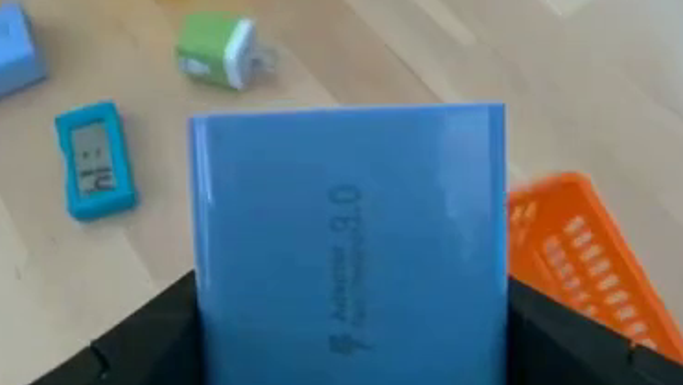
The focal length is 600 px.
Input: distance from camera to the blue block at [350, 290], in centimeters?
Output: 8.3 cm
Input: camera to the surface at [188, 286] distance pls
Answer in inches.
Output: 3.7 in
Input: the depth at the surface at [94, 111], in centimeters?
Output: 32.7 cm
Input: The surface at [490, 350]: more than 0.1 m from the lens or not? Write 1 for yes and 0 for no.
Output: 0
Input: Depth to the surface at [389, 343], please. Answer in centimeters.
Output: 8.3 cm
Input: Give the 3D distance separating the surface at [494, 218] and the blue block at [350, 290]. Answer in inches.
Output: 0.9 in
